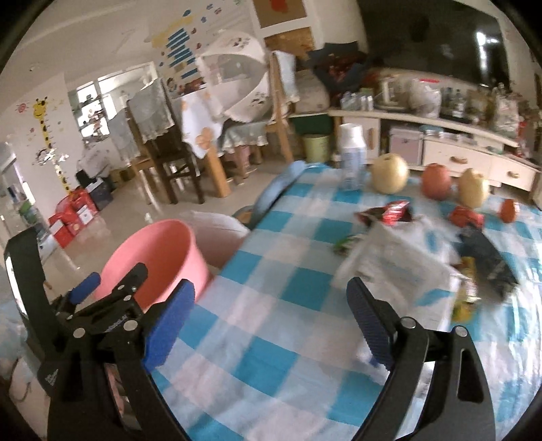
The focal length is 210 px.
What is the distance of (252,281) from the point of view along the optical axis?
0.924 ft

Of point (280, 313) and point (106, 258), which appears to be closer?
point (280, 313)

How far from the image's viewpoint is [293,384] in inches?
6.44

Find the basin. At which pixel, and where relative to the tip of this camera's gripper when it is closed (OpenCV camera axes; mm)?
[156, 258], offset (-239, 32, 247)

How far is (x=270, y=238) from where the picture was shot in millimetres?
343

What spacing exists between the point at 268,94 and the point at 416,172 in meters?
1.079

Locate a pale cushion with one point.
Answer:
[217, 234]

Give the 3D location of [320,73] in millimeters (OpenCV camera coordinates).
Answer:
(312, -979, 1066)

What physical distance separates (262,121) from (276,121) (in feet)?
0.312

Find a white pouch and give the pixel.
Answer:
(400, 265)

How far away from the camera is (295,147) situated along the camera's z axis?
159.4cm

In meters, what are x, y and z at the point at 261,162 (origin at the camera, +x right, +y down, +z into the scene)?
(-0.106, -0.560, 1.832)

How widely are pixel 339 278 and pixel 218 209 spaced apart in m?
1.248

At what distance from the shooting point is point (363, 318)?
8.5cm

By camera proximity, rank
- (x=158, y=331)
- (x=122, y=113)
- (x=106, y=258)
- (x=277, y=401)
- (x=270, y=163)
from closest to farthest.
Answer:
(x=158, y=331)
(x=277, y=401)
(x=122, y=113)
(x=106, y=258)
(x=270, y=163)

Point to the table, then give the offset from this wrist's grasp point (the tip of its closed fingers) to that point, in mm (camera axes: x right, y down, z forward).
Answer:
(271, 305), offset (-3, 64, 117)

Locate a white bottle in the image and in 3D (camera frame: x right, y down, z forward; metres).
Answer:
(352, 159), at (0.151, -0.122, 0.362)

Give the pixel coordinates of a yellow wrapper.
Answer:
(467, 299)

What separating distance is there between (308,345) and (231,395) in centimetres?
10.0

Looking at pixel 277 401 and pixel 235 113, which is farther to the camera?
pixel 235 113

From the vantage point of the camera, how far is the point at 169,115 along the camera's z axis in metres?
0.967

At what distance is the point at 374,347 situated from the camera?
6.9cm

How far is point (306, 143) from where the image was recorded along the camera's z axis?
146.4cm
